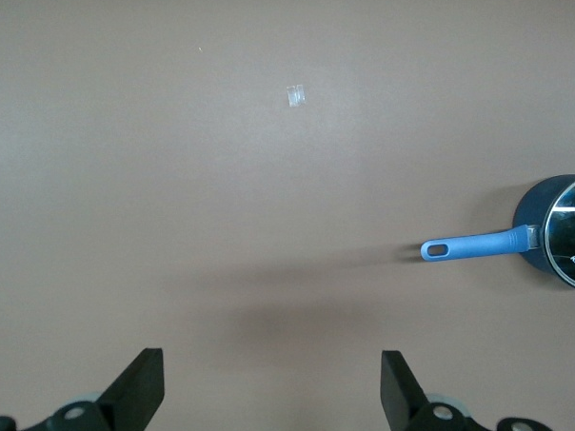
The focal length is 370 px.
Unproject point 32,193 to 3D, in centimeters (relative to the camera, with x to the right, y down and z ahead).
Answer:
(-40.2, -3.5, 58.9)

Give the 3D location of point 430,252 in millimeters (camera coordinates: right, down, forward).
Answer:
(194, 50, 492)

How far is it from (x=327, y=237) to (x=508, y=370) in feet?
1.22

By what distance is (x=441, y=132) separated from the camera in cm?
56.2

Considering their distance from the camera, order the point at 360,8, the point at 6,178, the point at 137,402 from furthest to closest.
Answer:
the point at 6,178 → the point at 360,8 → the point at 137,402

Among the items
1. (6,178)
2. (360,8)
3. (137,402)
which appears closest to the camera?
(137,402)

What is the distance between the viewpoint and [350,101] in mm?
562

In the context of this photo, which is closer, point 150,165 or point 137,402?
point 137,402

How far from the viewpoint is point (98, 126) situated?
57.6 centimetres

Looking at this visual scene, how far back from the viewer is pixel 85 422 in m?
0.10

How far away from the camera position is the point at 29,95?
575 millimetres

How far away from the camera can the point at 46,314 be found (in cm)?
60.7

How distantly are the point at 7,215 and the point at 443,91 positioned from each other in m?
0.71

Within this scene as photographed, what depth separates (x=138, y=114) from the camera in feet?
1.88

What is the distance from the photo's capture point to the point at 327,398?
0.61 m

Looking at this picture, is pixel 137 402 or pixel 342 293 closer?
pixel 137 402

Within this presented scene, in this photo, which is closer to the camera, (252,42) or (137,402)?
(137,402)

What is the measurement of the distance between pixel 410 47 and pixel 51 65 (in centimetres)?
54.7

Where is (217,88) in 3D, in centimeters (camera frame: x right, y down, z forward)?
(-10.7, -19.3, 56.6)

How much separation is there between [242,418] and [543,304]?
1.733 ft

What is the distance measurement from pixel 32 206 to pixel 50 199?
32 millimetres

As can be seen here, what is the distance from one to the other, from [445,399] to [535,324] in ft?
0.63

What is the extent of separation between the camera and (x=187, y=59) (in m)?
0.56
